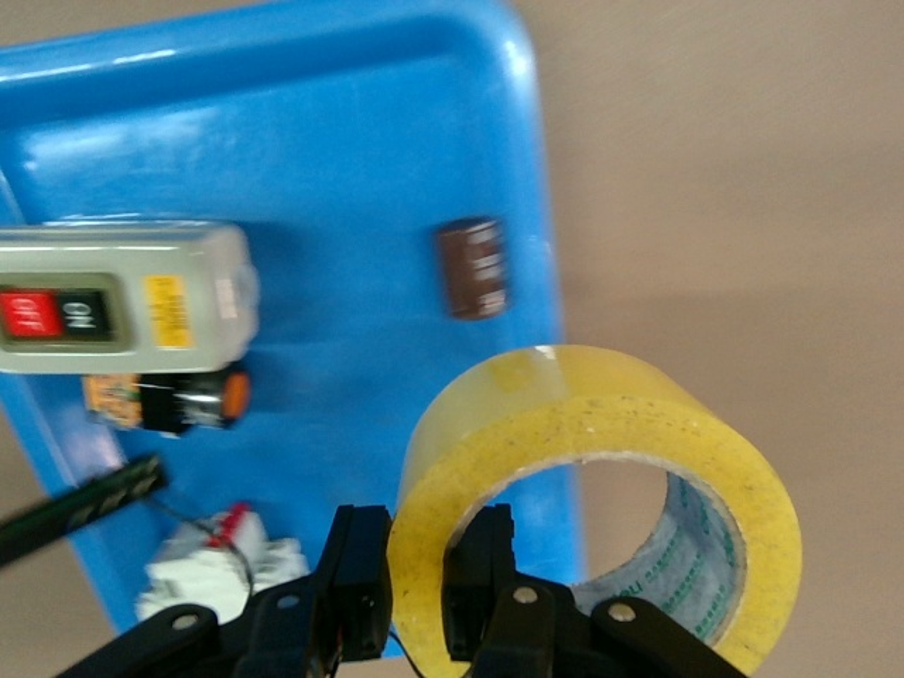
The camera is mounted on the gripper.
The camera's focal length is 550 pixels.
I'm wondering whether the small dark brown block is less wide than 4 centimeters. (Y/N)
Y
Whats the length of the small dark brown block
Roughly 4.4 centimeters
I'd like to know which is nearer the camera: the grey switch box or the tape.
The grey switch box
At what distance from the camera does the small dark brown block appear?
Roughly 23.7 centimeters
